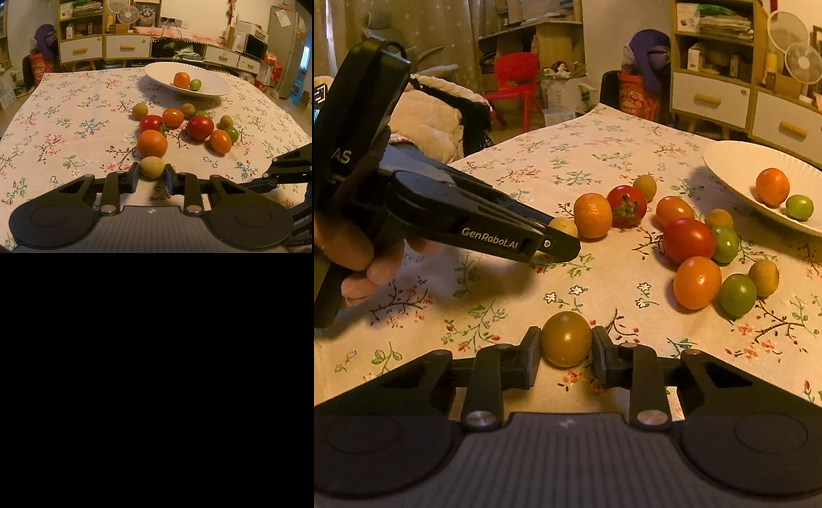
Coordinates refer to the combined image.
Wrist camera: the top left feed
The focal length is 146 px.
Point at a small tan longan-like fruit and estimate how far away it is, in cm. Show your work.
Location: (152, 166)
Edges: (148, 177), (155, 156)
Size in pixels = sqrt((155 - 148)**2 + (177 - 156)**2) = 22 px
Physical size ~ 2.3 cm
Depth = focal length * physical size / size in pixels = 146 * 2.3 / 22 = 15.3 cm
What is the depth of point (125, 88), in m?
0.32
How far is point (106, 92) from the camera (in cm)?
29.8
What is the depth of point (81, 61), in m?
0.99
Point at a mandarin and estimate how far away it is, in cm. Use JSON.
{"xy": [152, 143], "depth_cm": 16.3}
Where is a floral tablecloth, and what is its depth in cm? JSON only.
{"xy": [77, 116], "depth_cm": 22.9}
